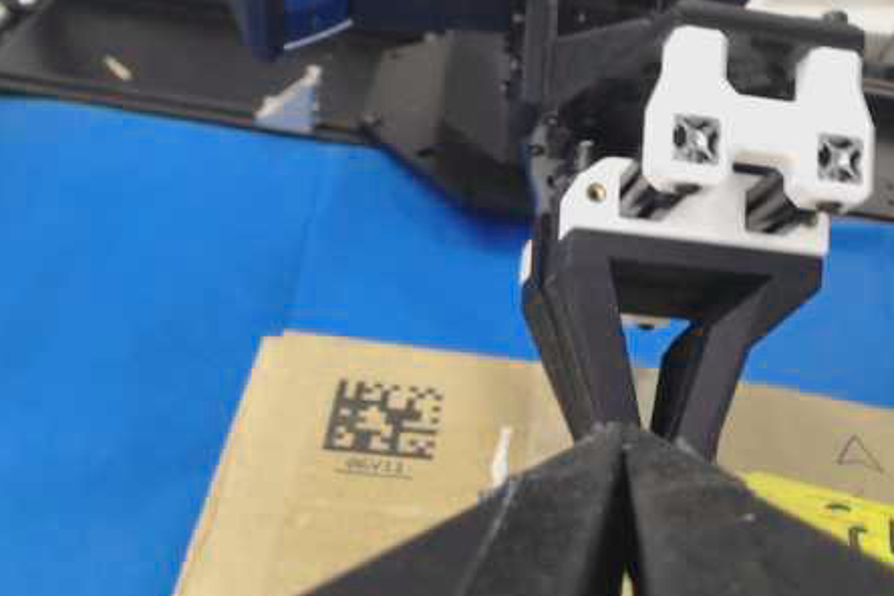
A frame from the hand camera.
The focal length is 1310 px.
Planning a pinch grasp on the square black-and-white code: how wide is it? about 0.030 metres
